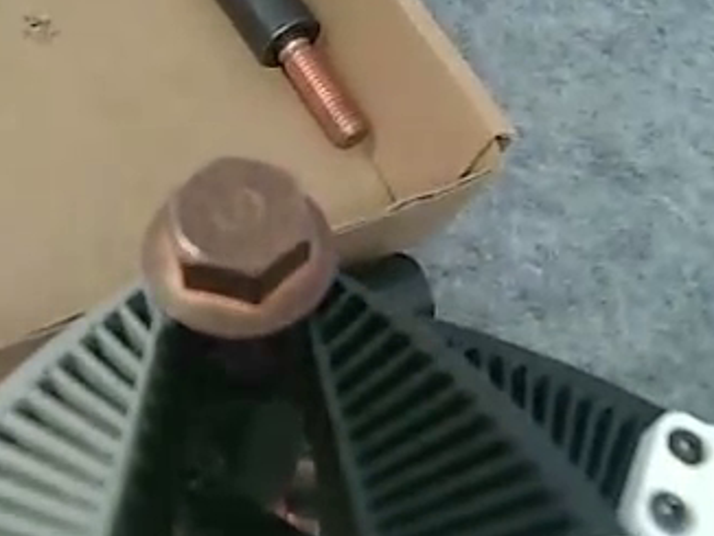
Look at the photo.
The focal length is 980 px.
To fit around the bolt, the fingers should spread 0.8 inches.
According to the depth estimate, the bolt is 4.3 inches from the camera.
